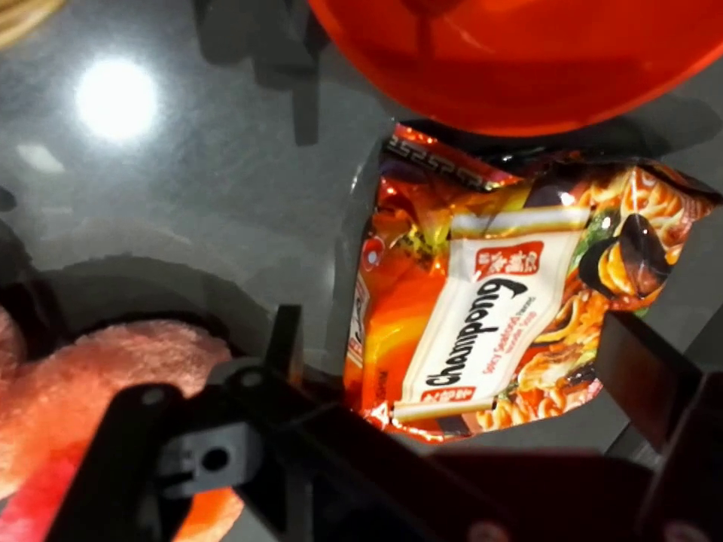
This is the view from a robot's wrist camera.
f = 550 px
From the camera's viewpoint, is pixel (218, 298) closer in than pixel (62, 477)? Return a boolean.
False

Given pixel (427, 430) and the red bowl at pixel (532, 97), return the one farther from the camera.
Pixel (427, 430)

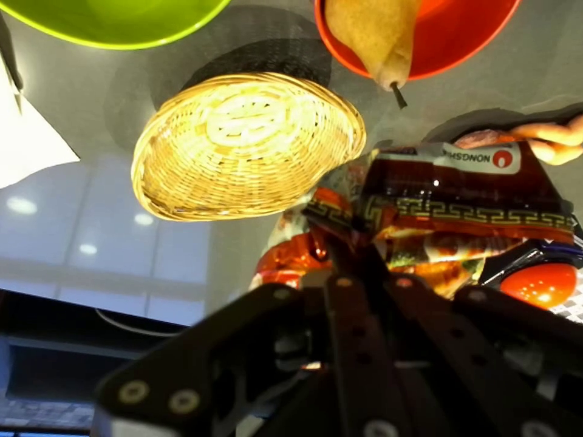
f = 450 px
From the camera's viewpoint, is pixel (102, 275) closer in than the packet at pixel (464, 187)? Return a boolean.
False

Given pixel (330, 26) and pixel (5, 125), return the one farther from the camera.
Pixel (5, 125)

